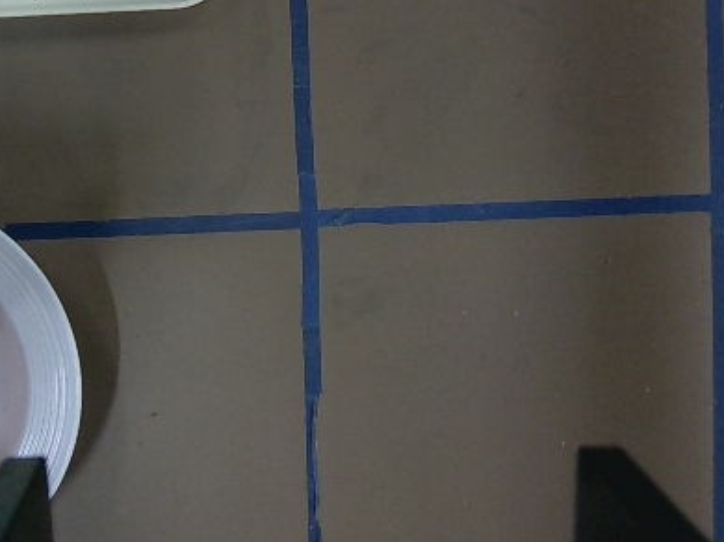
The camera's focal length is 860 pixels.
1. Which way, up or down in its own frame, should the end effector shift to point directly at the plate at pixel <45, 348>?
The gripper should go down.
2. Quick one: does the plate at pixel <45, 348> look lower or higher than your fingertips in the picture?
The plate at pixel <45, 348> is higher in the picture.
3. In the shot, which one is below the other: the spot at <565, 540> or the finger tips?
The spot at <565, 540> appears below the finger tips in the shot.
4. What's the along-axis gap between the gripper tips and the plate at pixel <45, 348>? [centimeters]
Estimated 30 cm.
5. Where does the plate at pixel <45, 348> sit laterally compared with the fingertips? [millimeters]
Roughly 120 mm to the left.
